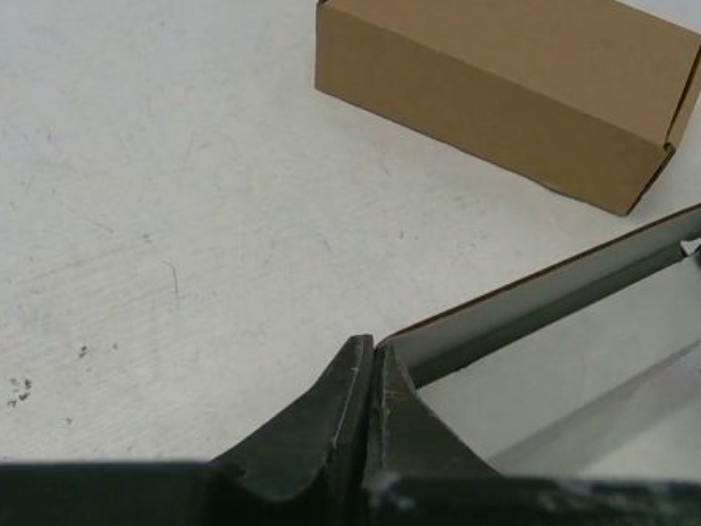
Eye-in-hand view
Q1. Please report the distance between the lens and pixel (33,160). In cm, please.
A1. 30.4cm

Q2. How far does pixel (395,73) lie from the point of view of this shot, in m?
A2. 0.307m

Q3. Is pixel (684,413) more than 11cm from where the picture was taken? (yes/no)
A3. Yes

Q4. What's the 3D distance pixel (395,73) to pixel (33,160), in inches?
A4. 7.0in

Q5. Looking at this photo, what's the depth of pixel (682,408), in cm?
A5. 24.9cm

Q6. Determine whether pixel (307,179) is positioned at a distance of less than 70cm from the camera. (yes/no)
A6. Yes

